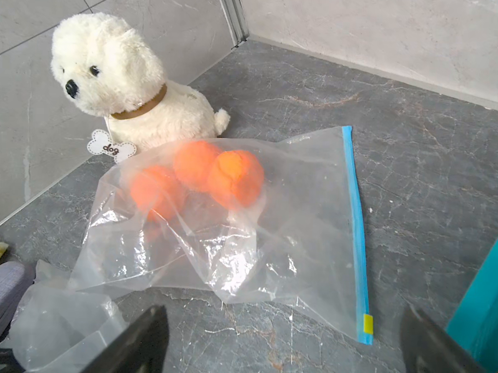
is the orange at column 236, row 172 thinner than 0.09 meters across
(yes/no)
yes
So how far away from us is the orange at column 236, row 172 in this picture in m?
The depth is 0.333 meters.
